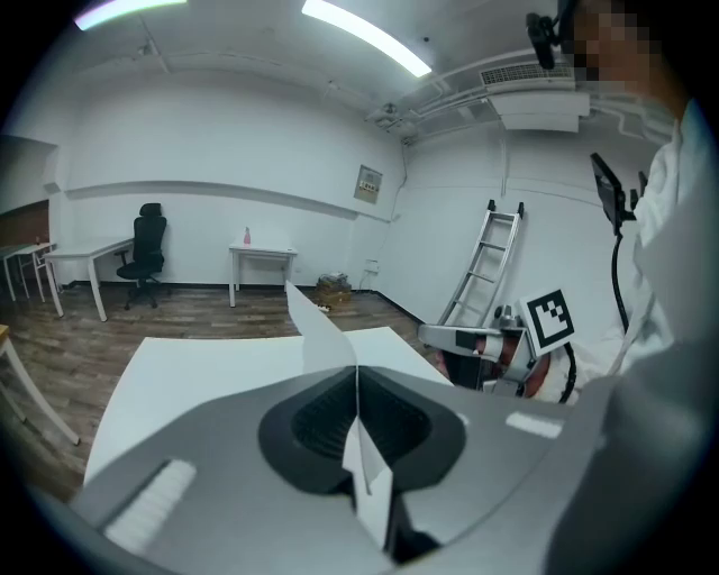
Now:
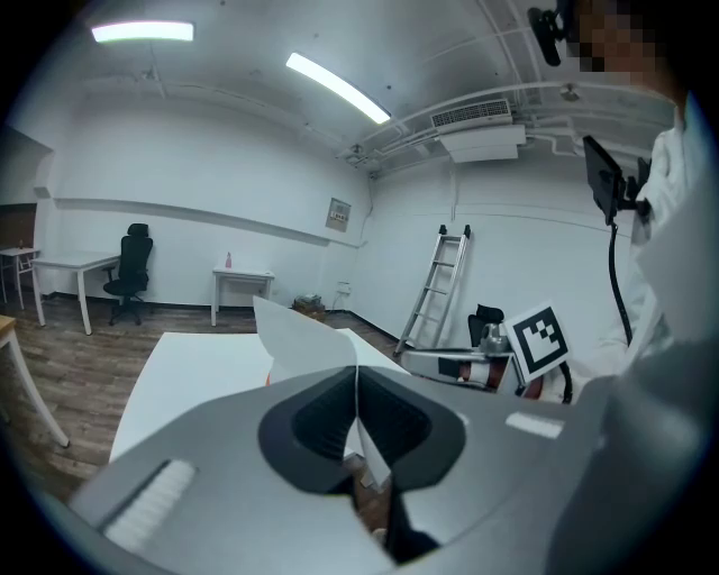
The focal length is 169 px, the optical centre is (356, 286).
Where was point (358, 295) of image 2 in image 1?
[388, 275]
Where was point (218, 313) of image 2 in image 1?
[238, 292]
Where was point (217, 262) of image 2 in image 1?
[234, 238]
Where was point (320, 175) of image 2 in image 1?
[348, 140]
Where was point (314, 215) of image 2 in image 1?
[340, 185]
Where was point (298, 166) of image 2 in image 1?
[322, 130]
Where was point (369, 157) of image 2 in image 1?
[403, 119]
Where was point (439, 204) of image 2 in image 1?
[487, 177]
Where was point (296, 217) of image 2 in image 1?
[320, 187]
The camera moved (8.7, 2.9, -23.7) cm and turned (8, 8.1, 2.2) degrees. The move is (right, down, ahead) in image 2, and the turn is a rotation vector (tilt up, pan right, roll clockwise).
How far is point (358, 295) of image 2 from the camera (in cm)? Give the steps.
In image 1: (388, 275)
Lens distortion: small
Without the rotation = (388, 275) rotated by (-8, -8.1, -2.2) degrees = (364, 298)
Shift in x = 364 - 358 = 6 px, too small to triangulate
Estimated depth ≈ 308.6 cm
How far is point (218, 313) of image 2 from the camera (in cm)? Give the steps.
In image 1: (238, 292)
Lens distortion: too large to triangulate
Estimated depth ≈ 196.6 cm
